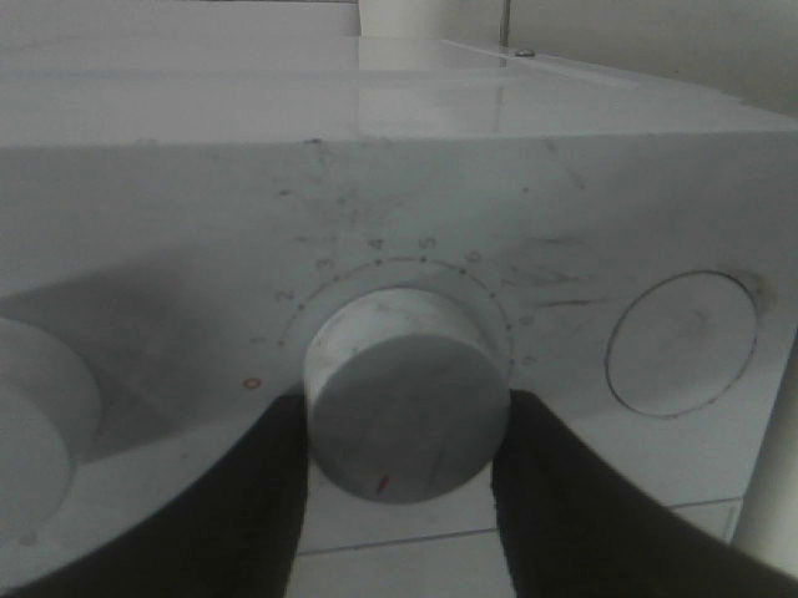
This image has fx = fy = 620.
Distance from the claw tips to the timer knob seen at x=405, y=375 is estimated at 0.8 inches.
